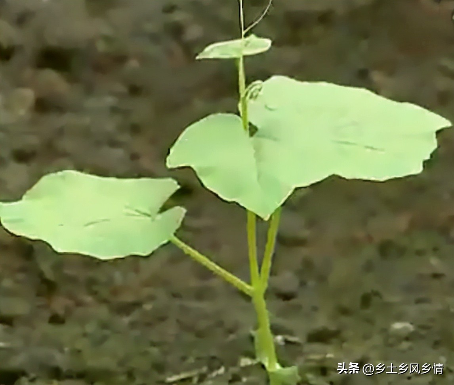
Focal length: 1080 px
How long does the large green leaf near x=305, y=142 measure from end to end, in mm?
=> About 100 mm
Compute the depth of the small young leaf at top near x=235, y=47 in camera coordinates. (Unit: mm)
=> About 379 mm
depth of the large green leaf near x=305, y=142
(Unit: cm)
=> About 37.8 cm
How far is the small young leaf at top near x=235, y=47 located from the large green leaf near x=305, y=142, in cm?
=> About 4.1 cm
